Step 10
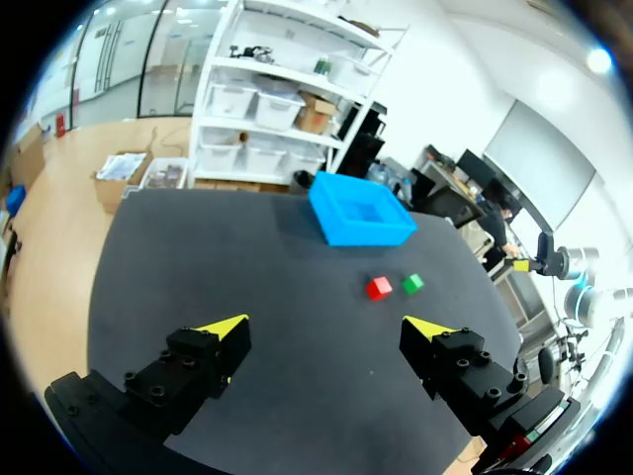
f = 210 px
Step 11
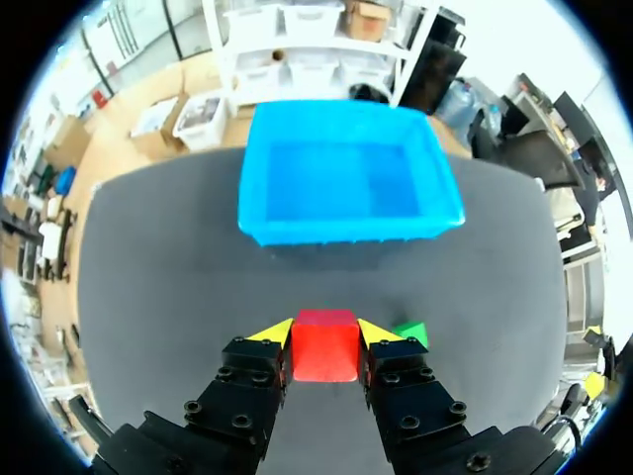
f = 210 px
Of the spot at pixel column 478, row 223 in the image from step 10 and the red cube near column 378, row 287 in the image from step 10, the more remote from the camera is the spot at pixel column 478, row 223 in the image from step 10.
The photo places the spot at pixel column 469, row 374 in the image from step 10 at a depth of 4.1 centimetres.
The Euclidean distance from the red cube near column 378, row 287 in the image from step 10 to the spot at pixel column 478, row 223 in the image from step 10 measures 186.7 centimetres.
